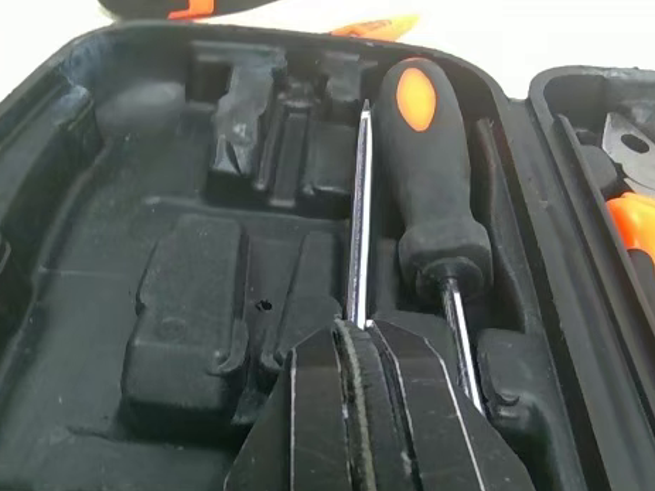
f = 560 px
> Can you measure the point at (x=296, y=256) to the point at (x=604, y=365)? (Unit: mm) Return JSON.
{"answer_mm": 75}
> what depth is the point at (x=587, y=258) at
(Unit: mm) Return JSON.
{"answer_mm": 135}
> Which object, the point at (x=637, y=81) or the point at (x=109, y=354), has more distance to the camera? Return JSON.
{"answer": "point at (x=637, y=81)"}
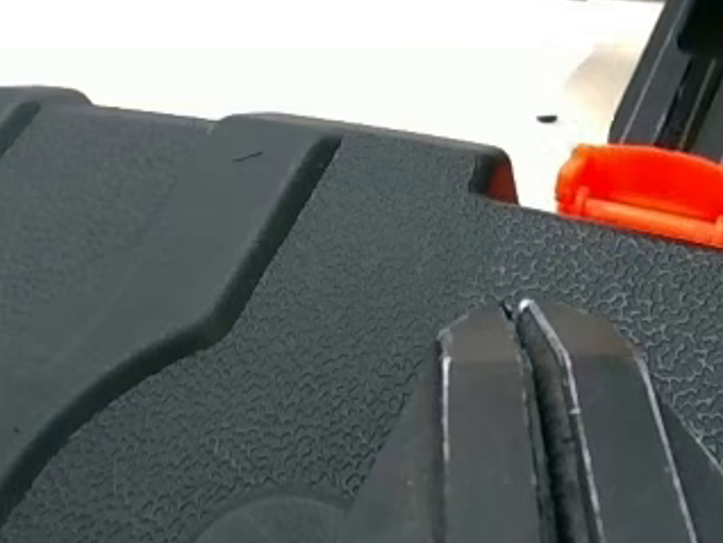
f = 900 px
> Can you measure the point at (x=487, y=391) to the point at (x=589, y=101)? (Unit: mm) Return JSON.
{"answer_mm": 169}
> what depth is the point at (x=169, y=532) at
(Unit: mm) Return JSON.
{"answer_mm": 107}
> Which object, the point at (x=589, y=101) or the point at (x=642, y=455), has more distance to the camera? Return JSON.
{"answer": "point at (x=589, y=101)"}
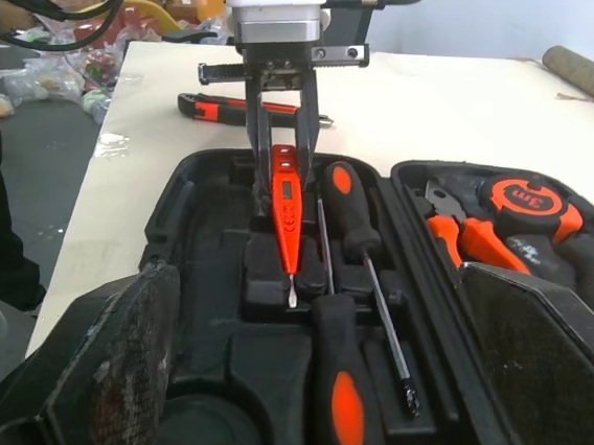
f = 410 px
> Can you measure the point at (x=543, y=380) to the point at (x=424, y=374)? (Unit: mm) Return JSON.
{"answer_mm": 123}
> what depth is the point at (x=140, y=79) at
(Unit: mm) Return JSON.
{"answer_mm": 504}
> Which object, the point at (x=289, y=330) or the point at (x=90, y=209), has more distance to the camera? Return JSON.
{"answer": "point at (x=90, y=209)"}
